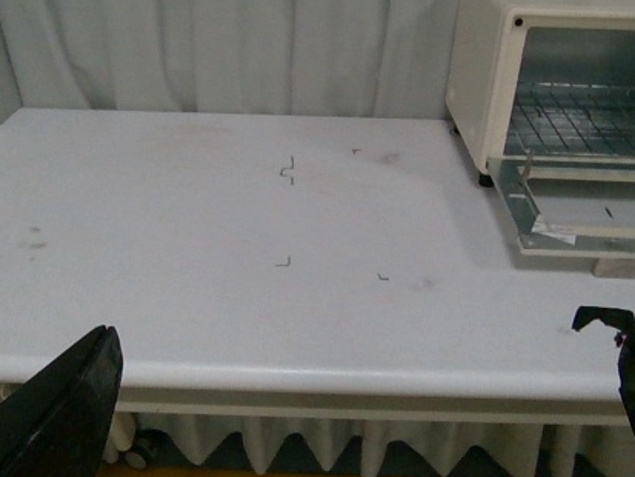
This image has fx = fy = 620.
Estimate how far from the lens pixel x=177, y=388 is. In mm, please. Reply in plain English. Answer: Looking through the camera, pixel x=177, y=388 is about 443mm away.
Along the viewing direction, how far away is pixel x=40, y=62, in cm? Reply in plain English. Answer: The z-distance from the camera to pixel x=40, y=62 is 78cm.
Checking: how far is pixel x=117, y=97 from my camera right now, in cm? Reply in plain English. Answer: Measured from the camera, pixel x=117, y=97 is 81cm away.
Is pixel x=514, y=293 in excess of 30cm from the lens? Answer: Yes.
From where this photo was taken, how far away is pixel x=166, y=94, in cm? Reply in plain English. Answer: The depth of pixel x=166, y=94 is 81cm.
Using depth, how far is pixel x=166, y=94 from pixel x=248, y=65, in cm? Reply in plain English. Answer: Pixel x=248, y=65 lies at a distance from pixel x=166, y=94 of about 12cm.
